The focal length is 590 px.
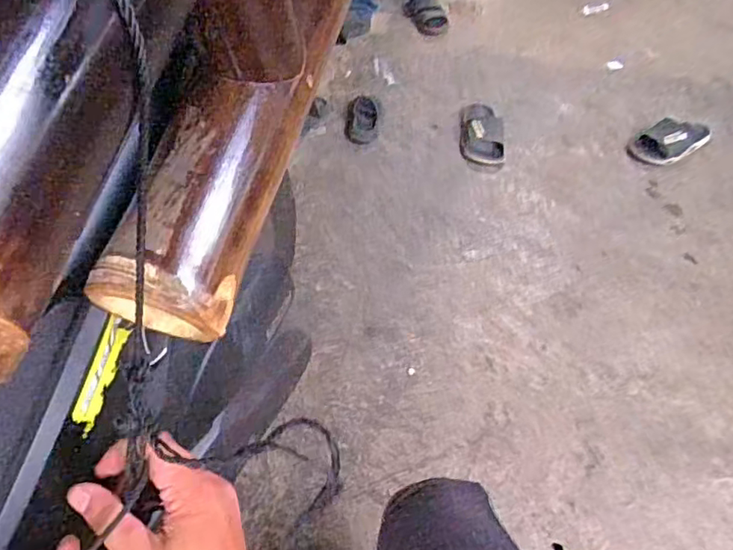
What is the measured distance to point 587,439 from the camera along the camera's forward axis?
0.979 metres

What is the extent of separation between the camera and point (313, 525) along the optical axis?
88.1 centimetres

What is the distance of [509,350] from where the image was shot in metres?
1.101

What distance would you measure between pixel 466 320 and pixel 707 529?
1.668 feet

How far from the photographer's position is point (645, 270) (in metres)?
1.191

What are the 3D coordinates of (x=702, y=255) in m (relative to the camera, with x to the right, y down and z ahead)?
(0.724, -0.041, 1.270)

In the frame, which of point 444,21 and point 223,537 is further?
point 444,21

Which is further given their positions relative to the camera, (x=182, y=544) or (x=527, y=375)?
(x=527, y=375)

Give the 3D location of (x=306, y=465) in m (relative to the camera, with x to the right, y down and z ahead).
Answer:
(-0.094, 0.299, 0.924)

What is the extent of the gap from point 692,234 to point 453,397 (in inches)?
30.93

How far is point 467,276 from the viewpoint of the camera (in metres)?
1.236

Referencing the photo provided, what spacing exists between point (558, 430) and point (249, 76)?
0.839 metres

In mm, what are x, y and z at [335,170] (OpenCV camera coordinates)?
(-74, -253, 1429)

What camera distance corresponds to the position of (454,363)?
1.085m

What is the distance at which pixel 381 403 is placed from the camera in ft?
3.346

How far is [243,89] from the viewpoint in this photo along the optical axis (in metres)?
0.346

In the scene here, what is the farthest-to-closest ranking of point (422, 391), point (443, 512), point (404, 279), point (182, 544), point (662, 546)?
1. point (404, 279)
2. point (422, 391)
3. point (662, 546)
4. point (443, 512)
5. point (182, 544)

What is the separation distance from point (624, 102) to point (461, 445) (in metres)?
1.180

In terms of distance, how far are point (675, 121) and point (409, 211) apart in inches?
29.75

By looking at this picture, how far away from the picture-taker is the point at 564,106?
1.690 meters

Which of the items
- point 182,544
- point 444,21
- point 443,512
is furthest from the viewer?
point 444,21

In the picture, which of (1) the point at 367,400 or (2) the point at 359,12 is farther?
(2) the point at 359,12

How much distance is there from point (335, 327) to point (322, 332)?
30mm
